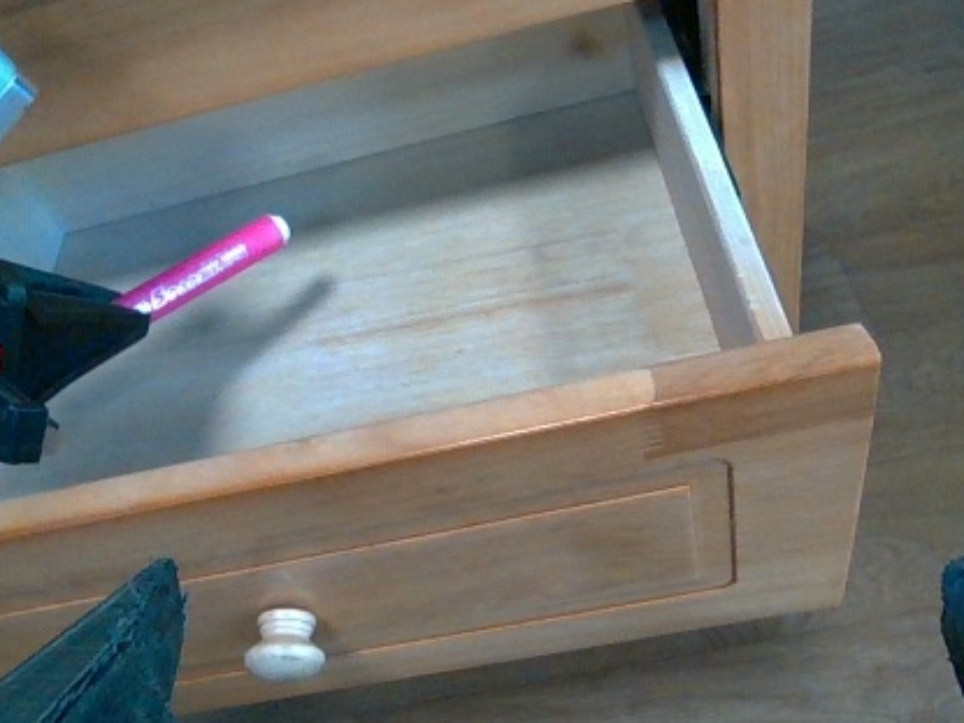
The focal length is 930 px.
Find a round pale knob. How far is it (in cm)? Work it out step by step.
Position in the image: (284, 640)
Opposite edges: (285, 607), (285, 682)
Size in the image = 682 - 607 = 75 px
Physical size ~ 2.3 cm
Distance from the camera = focal length * physical size / size in the image = 930 * 2.3 / 75 = 28.5 cm
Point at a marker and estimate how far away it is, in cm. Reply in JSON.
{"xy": [217, 261], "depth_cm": 40.9}
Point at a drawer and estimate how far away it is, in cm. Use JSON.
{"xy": [491, 507], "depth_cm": 25.6}
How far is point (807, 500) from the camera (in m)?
0.265
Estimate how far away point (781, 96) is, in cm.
38.8
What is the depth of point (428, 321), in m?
0.413
